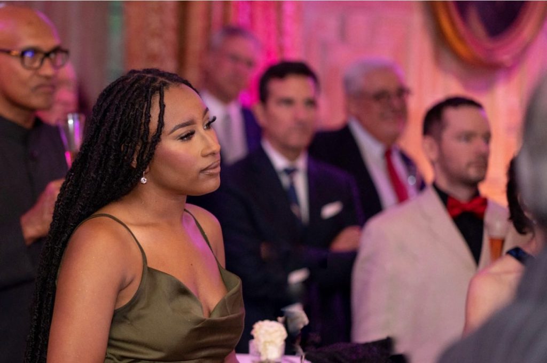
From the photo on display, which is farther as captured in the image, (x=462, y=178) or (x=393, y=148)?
(x=393, y=148)

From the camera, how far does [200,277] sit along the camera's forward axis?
4755 millimetres

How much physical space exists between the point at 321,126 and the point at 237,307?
866 cm

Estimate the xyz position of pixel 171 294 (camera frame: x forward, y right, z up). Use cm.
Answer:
(443, -29, -32)

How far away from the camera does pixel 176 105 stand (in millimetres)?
4578

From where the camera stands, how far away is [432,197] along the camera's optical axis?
7.37 m

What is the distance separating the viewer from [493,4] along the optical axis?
13379 millimetres

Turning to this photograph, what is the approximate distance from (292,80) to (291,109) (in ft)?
0.73

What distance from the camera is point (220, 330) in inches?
180

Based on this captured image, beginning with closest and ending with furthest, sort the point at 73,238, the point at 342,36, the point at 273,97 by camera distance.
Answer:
the point at 73,238 < the point at 273,97 < the point at 342,36

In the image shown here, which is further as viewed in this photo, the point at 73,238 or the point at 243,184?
the point at 243,184

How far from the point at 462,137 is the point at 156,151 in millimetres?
3272

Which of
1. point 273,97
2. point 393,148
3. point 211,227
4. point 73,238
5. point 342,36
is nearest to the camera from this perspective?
point 73,238

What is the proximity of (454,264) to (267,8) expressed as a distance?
5964 mm

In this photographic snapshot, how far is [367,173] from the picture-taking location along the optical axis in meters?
9.48

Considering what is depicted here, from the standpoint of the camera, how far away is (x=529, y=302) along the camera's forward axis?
6.84 feet

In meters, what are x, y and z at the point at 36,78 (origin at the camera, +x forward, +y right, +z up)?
(6.37, -0.97, 0.42)

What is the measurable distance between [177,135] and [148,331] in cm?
61

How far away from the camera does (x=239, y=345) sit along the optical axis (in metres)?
7.05

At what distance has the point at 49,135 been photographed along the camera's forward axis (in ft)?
22.2

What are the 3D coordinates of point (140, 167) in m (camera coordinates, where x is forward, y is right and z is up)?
(4.56, -0.39, 0.04)

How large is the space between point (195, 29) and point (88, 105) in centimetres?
104

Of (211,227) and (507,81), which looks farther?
(507,81)
